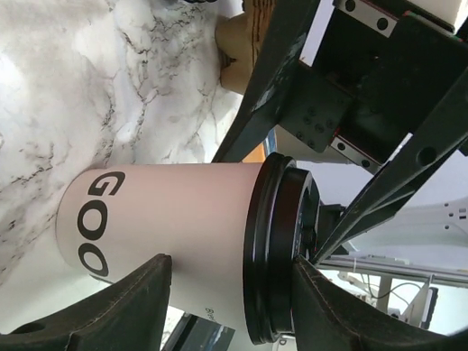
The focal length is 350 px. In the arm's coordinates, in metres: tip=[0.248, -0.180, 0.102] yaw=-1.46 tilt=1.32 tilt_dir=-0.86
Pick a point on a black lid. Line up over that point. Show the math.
Black lid: at (283, 207)
Going straight down, the gripper lands at: (113, 248)
Error right in the picture ≈ 0.005 m
Error up in the picture ≈ 0.025 m
Picture right, in the arm's axes = (cos(yaw), sin(yaw)) = (cos(-1.46), sin(-1.46)) = (0.111, -0.994)
Picture up, in the arm's axes = (-sin(yaw), cos(yaw)) = (0.994, 0.111)
Move = error right * picture right + error up * picture up = 0.005 * (0.111, -0.994) + 0.025 * (0.994, 0.111) = (0.025, -0.002) m
New position = tip + move = (0.248, -0.180) + (0.025, -0.002) = (0.273, -0.182) m
Distance to move = sqrt(0.025^2 + (-0.002)^2) = 0.025 m
Lined up before moving (within 0.02 m)? 0.025 >= 0.02, so no
